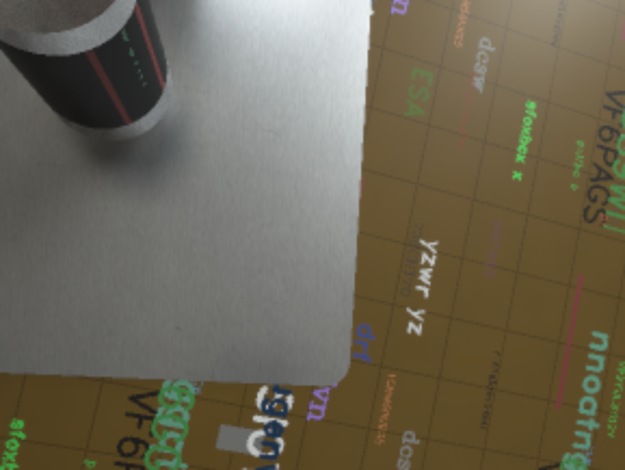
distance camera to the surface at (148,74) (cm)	24.1
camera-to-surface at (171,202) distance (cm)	27.0
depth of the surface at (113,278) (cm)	25.7
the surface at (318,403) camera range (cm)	25.6
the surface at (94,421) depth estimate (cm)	24.0
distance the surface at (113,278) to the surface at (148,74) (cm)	9.7
